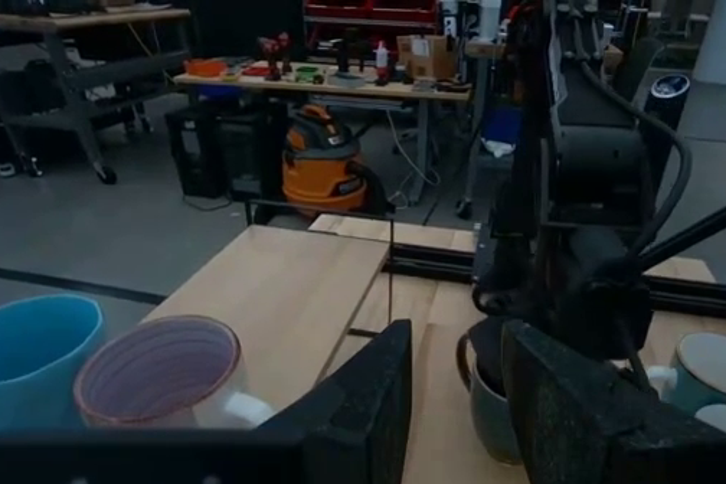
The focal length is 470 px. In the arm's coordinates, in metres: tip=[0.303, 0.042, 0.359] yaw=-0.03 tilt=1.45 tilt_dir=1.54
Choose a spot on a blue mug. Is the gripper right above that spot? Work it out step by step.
Blue mug: at (30, 340)
Going straight down, the gripper lands: below the image
Gap right in the image ~ -0.274 m
Gap up in the image ~ 0.168 m
Image right, in the arm's axes = (cos(yaw), sin(yaw)) = (cos(-0.03), sin(-0.03)) = (1.000, -0.030)
Image up, in the arm's axes = (-sin(yaw), cos(yaw)) = (0.030, 1.000)
Move = gap right * image right + gap up * image up = -0.274 * (1.000, -0.030) + 0.168 * (0.030, 1.000) = (-0.269, 0.176) m
Goal = tip + move = (0.303, 0.042) + (-0.269, 0.176) = (0.034, 0.218) m
Distance to move = sqrt((-0.269)**2 + 0.176**2) = 0.321 m
Lined up (within 0.02 m)? 0.321 >= 0.02, so no
